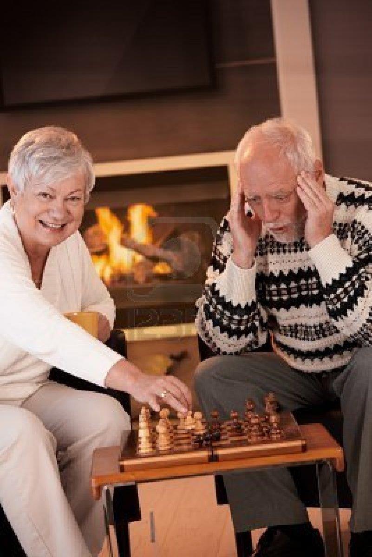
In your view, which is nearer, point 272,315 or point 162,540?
point 162,540

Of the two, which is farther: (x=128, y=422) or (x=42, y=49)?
(x=42, y=49)

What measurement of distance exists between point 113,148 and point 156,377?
112 inches

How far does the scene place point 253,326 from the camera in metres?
2.71

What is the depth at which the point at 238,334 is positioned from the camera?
2.70 meters

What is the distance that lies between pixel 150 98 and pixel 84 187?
2359 mm

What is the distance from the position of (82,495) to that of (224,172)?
99.9 inches

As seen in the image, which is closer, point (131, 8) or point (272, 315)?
point (272, 315)

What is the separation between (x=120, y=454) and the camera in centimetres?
209

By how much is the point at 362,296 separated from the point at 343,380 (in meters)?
0.21

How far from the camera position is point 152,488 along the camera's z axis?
205 centimetres

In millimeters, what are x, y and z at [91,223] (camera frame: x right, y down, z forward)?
(-426, -245, 4875)

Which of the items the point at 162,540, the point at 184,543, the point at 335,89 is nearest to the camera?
the point at 162,540

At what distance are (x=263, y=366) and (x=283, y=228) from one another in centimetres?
35

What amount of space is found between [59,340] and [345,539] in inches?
38.5

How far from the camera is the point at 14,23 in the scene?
488 centimetres

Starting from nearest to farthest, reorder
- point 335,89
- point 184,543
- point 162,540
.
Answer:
point 162,540, point 184,543, point 335,89

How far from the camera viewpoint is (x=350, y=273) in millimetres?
2521

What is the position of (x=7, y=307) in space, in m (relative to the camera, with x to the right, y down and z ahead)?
(-0.40, 0.07, 2.41)

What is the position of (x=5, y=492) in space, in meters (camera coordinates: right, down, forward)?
(-0.38, 0.45, 2.30)

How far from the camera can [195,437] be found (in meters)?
2.12

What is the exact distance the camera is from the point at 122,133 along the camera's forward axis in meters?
4.88

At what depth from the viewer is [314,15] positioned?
4.76 metres
